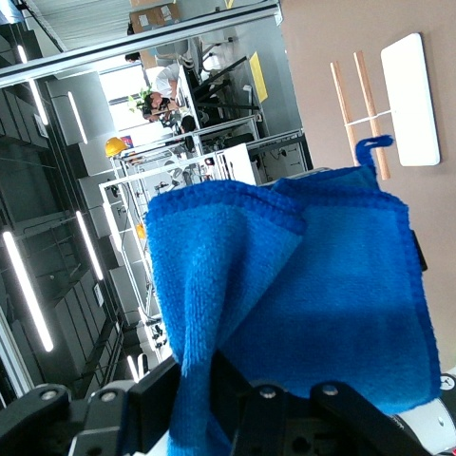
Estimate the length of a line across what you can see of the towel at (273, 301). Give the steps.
True span ≈ 10.8 cm
Opposite edges: (165, 327), (421, 268)
Span in the image = √((421 - 165)² + (327 - 268)²) = 263 px
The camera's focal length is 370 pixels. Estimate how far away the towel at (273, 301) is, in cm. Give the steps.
Distance from the camera = focal length · true span / span in the image = 370 · 10.8 / 263 = 15.2 cm
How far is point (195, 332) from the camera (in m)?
0.127
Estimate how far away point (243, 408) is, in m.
0.106
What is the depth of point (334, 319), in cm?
14.8
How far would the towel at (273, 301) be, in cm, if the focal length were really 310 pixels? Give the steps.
Distance from the camera = focal length · true span / span in the image = 310 · 10.8 / 263 = 12.7 cm
